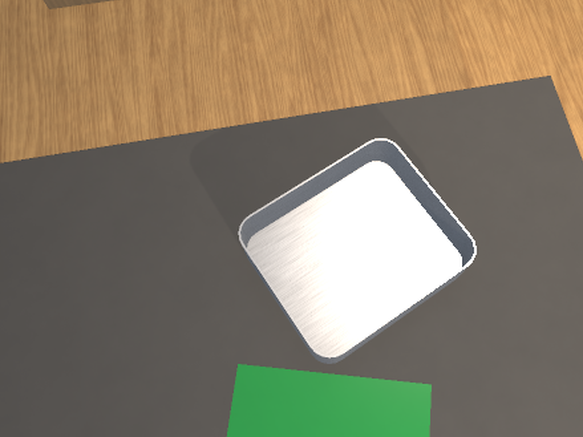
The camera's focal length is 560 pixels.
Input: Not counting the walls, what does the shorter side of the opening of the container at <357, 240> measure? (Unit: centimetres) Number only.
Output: 24.6
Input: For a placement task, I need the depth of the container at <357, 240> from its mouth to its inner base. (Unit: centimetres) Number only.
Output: 7.6
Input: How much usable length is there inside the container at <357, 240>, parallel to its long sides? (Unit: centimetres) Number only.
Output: 28.9
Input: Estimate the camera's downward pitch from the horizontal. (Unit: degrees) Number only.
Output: 69
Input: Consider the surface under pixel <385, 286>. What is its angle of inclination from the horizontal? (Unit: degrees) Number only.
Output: 0
